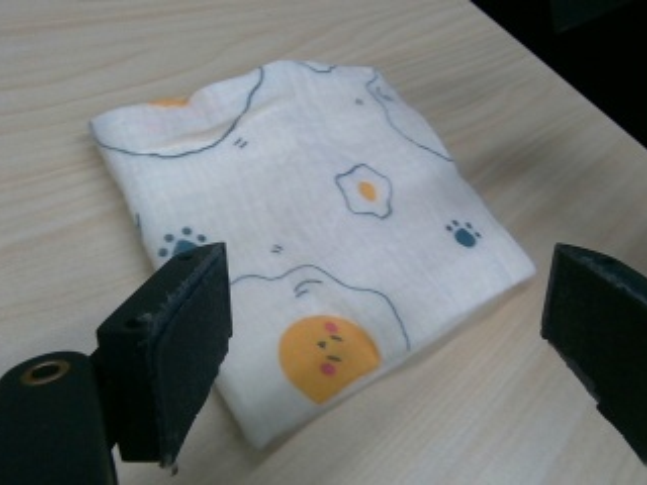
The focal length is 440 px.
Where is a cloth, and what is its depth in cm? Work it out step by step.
Position in the image: (288, 166)
Edge pixels: (228, 78), (397, 364)
Size in the image = sqrt((397 - 228)^2 + (364 - 78)^2) = 332 px
Real size: about 14.1 cm
Distance from the camera = focal length * real size / size in the image = 440 * 14.1 / 332 = 18.7 cm
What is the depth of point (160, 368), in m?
0.066
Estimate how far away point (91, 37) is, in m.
0.221
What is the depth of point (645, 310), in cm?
6.9
